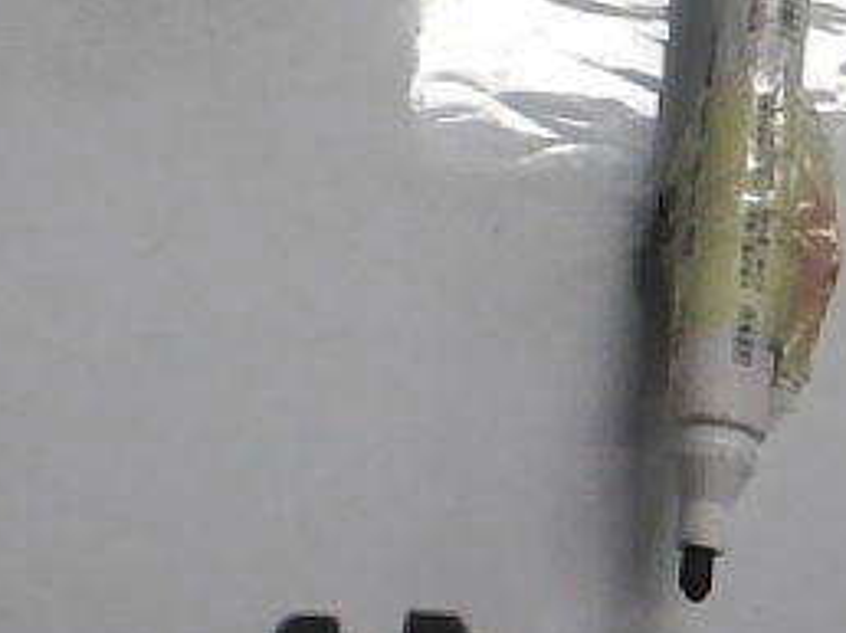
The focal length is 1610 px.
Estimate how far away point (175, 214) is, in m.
0.269
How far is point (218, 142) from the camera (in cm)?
27.4
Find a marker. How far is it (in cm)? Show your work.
Pixel: (749, 182)
Opposite edges: (663, 219), (830, 212)
Apparent span = √((830 − 663)² + (219 − 212)²) = 167 px
Actual span ≈ 2.6 cm
Distance from the camera = focal length × actual span ÷ apparent span = 1610 × 2.6 ÷ 167 = 25.1 cm
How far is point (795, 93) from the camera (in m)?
0.257
